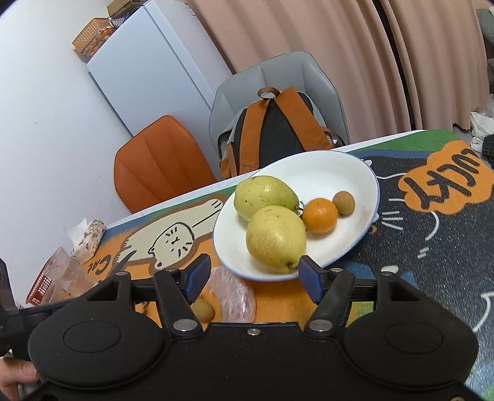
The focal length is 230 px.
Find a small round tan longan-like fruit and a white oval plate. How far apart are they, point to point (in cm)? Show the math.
Small round tan longan-like fruit: at (343, 199), depth: about 24.0 cm
White oval plate: at (318, 173), depth: about 30.9 cm
Difference across the image: about 3.9 cm
Depth difference = 30.9 - 24.0 = 6.9 cm
Total distance = sqrt(difference across the image^2 + depth difference^2) = sqrt(3.9^2 + 6.9^2) = 7.9 cm
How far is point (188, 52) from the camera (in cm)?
80.9
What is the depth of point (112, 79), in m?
0.887
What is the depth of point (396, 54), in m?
0.951
